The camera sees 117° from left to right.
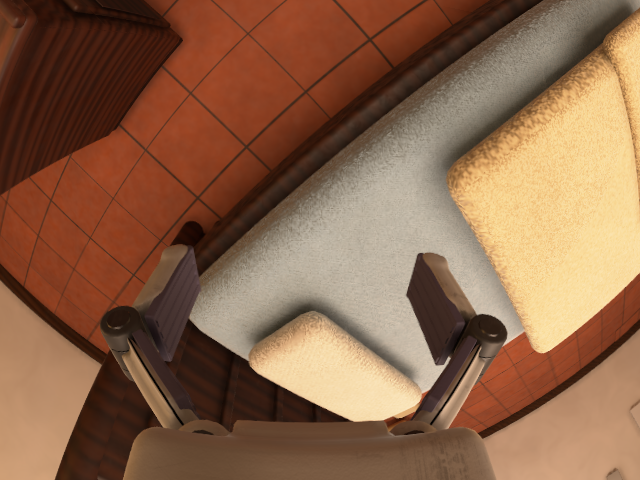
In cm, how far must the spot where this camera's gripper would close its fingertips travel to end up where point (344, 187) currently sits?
52.1

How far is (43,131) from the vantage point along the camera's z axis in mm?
510

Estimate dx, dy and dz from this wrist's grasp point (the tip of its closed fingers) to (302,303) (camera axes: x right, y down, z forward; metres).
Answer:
(-0.037, 0.146, 0.637)

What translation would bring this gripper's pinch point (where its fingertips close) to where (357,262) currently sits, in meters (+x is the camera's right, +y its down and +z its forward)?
(0.093, 0.038, 0.579)

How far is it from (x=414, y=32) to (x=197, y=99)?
32.36 inches

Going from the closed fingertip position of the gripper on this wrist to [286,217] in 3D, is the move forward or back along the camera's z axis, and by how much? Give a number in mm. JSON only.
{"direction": "forward", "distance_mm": 562}

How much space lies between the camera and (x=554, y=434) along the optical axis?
2.083 m

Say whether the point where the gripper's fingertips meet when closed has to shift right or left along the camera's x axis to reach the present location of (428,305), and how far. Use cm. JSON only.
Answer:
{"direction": "right", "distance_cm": 4.9}

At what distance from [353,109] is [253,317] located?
1.976ft

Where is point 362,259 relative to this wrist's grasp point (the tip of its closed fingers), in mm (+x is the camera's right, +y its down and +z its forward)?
(104, 31, 575)

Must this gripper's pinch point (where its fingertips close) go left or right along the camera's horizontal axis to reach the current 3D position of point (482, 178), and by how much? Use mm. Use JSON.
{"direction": "right", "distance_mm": 284}

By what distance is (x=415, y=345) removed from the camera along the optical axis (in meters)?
0.887

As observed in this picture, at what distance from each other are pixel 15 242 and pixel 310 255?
190.2 centimetres

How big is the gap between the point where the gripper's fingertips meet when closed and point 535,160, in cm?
53.1

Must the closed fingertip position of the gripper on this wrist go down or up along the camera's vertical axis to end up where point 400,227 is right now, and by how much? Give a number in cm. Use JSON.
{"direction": "up", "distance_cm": 4.1}

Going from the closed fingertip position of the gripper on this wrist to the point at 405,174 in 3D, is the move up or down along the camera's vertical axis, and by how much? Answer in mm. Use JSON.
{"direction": "up", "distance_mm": 147}

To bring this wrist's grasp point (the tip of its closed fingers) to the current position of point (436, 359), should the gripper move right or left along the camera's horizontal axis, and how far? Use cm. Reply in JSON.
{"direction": "right", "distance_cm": 5.0}

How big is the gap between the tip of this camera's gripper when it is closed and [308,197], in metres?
0.554

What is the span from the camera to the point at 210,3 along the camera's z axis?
82.1 cm

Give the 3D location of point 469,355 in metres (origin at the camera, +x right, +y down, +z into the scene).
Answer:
(0.046, 0.035, 0.083)
